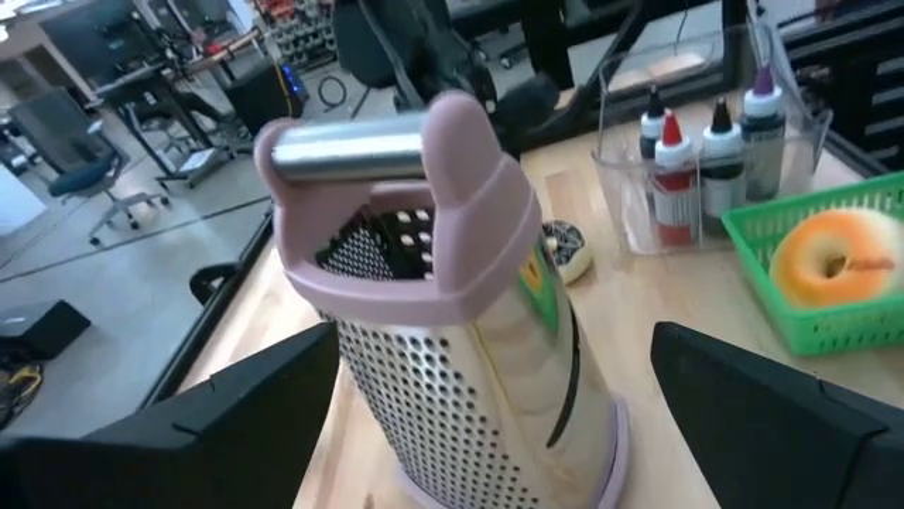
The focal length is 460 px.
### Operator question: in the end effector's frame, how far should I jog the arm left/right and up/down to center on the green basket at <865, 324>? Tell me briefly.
Move 236 mm to the right and 75 mm down.

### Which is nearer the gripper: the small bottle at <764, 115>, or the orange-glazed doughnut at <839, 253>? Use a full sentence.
Relative to the fingertips, the closer of the small bottle at <764, 115> and the orange-glazed doughnut at <839, 253> is the orange-glazed doughnut.

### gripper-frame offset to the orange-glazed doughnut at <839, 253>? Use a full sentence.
The gripper should go 241 mm to the right, 43 mm down and 185 mm forward.

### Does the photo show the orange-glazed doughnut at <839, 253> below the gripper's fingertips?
No.

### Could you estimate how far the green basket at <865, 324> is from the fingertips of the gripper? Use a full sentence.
The separation between the fingertips and the green basket at <865, 324> measures 289 mm.

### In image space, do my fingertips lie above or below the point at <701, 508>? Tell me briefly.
In the picture, the fingertips are above the point at <701, 508>.

